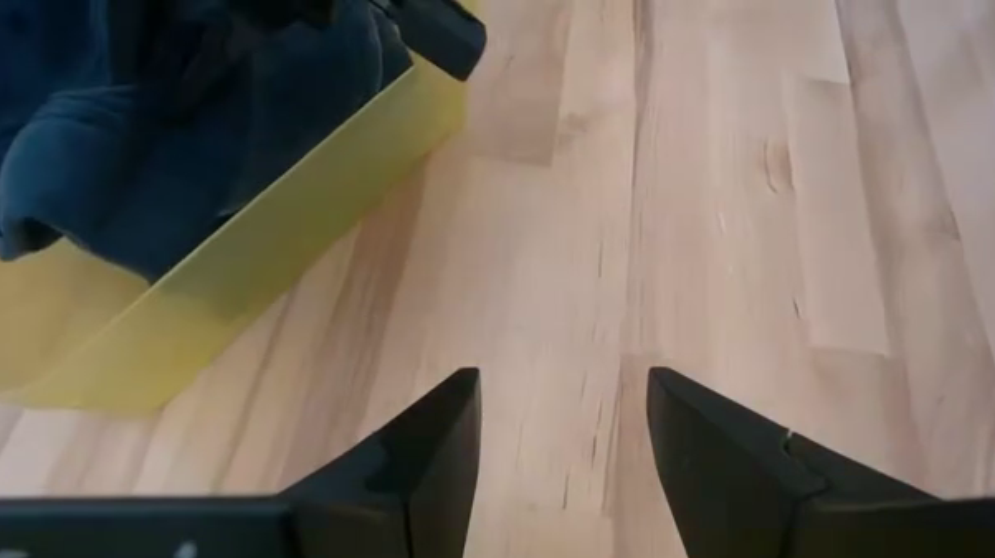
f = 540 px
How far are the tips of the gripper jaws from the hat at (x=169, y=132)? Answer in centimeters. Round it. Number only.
18
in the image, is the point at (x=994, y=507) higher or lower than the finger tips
lower
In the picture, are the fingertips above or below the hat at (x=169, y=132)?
below
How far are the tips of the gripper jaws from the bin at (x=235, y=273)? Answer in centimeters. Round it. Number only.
17
